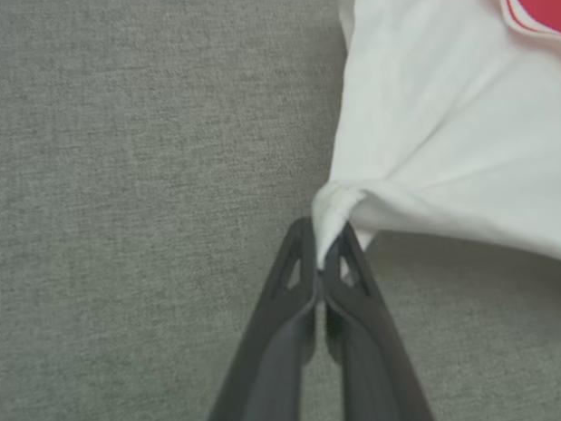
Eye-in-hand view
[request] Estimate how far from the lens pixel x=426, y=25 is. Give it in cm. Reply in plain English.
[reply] The camera sees pixel x=426, y=25 at a depth of 16.1 centimetres.
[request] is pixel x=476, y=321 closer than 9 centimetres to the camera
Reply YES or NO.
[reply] NO
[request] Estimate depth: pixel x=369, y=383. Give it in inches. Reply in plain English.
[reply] From the lens, pixel x=369, y=383 is about 2.6 inches away.
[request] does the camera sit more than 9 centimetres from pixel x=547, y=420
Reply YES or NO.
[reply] YES
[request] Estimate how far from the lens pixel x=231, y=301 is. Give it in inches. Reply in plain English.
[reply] From where the picture was taken, pixel x=231, y=301 is about 5.5 inches away.
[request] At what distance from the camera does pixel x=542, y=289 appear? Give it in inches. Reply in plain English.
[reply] The distance from the camera to pixel x=542, y=289 is 6.0 inches.
